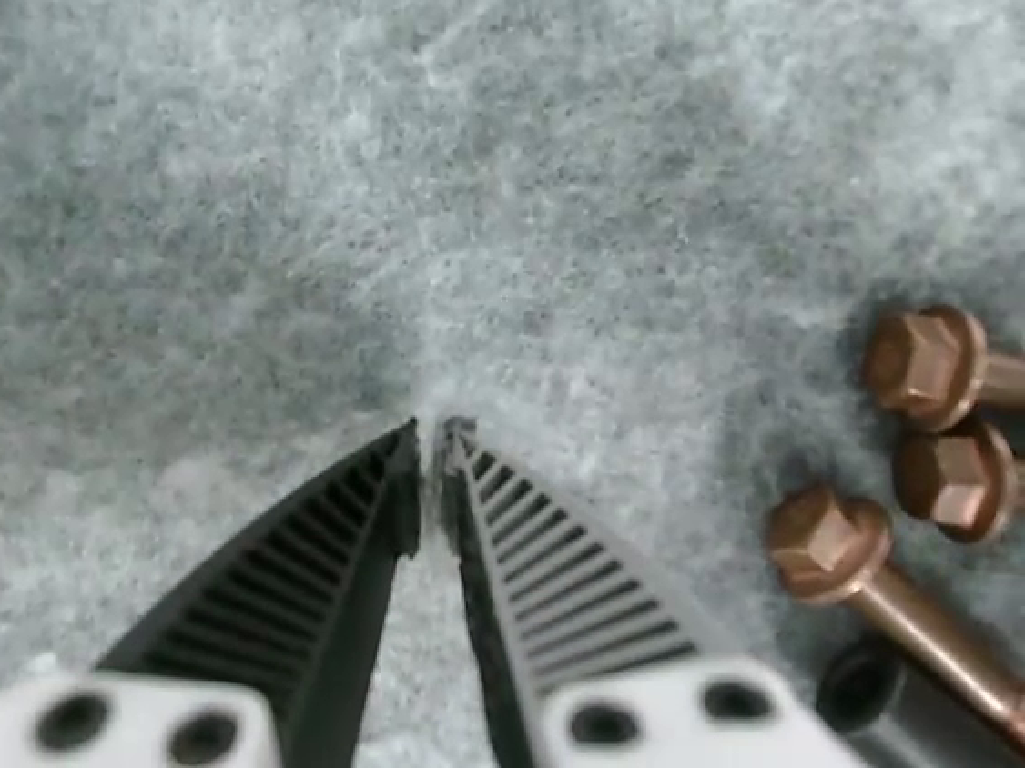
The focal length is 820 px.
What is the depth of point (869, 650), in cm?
13.7
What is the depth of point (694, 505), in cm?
14.0
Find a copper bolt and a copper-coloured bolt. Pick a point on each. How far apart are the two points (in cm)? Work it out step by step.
Copper bolt: at (829, 541), depth: about 12.8 cm
Copper-coloured bolt: at (929, 366), depth: about 12.5 cm
Difference in the image plane: about 3.1 cm
Depth difference = 12.8 - 12.5 = 0.3 cm
Distance = sqrt(difference in the image plane^2 + depth difference^2) = sqrt(3.1^2 + 0.3^2) = 3.1 cm
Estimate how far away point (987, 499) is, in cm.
12.6
